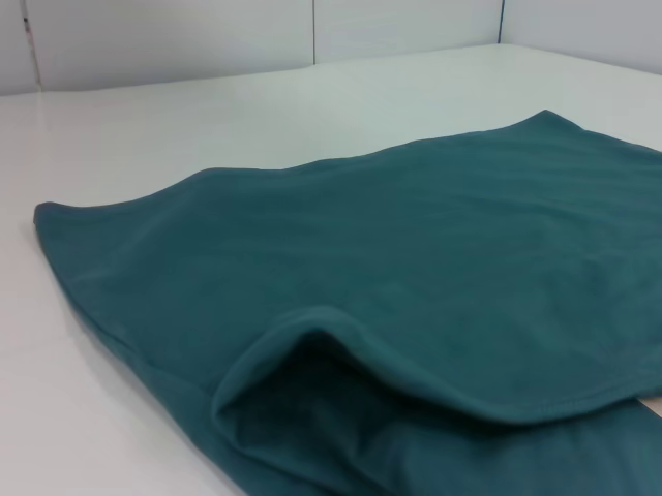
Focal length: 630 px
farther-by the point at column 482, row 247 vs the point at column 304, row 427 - 16.1 cm
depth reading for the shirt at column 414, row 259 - 40.6 cm
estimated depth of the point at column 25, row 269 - 40.1 cm
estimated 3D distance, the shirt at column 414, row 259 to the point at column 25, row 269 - 24.6 cm
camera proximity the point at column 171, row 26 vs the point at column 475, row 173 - the point at column 475, row 173
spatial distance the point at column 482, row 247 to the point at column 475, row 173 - 14.6 cm
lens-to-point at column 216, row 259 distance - 40.7 cm
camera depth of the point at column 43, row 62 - 80.6 cm
